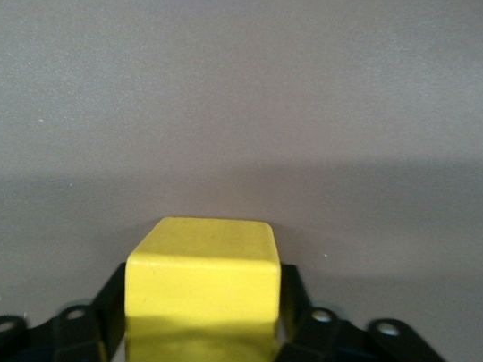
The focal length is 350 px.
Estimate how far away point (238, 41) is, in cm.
14.9
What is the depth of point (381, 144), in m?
0.151
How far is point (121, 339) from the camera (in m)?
0.132
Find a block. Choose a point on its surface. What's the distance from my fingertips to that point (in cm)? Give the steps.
Where the fingertips would meet: at (211, 281), depth ≈ 16.4 cm
Block: at (202, 296), depth ≈ 11.1 cm
Ahead = object depth - fingertip depth = 11.1 - 16.4 = -5.3 cm
Right of the fingertips ≈ 0.1 cm
Down from the fingertips ≈ -1.4 cm
Total distance = √(ahead² + right² + down²) = √((-5.3)² + 0.1² + (-1.4)²) = 5.5 cm
